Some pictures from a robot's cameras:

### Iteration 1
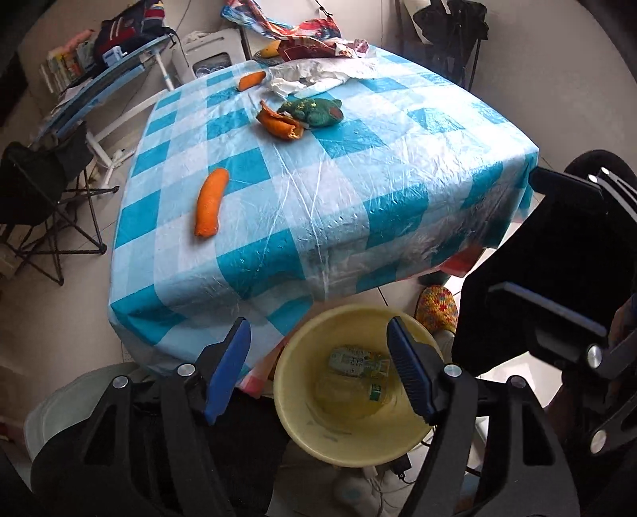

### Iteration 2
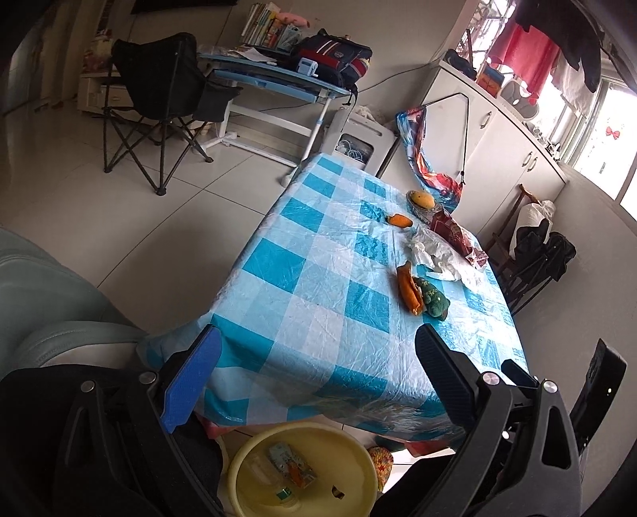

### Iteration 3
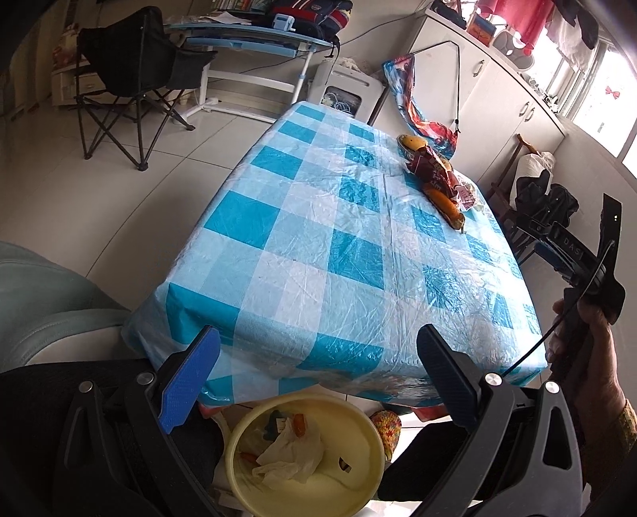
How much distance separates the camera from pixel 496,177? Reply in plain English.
The distance between the lens and pixel 496,177 is 122.8 centimetres.

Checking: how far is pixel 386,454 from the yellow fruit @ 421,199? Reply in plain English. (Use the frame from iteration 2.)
The Euclidean distance from pixel 386,454 to the yellow fruit @ 421,199 measures 63.5 centimetres.

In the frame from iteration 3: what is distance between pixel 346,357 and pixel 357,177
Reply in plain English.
Taking depth into account, pixel 346,357 and pixel 357,177 are 24.4 centimetres apart.

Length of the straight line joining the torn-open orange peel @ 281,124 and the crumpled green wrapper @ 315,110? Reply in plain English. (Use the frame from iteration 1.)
Straight-line distance, the torn-open orange peel @ 281,124 to the crumpled green wrapper @ 315,110: 3.4 centimetres.

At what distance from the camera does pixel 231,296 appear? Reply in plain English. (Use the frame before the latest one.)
The camera is separated from pixel 231,296 by 20.1 centimetres.

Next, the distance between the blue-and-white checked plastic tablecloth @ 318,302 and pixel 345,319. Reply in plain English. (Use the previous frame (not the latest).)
The actual distance between the blue-and-white checked plastic tablecloth @ 318,302 and pixel 345,319 is close to 3.1 centimetres.

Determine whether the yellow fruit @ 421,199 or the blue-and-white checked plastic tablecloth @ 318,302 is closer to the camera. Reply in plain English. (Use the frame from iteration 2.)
Comparing how far the yellow fruit @ 421,199 and the blue-and-white checked plastic tablecloth @ 318,302 are from the camera, the nearer is the blue-and-white checked plastic tablecloth.

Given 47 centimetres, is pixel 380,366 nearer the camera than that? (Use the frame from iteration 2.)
yes

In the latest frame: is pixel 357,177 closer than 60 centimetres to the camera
yes

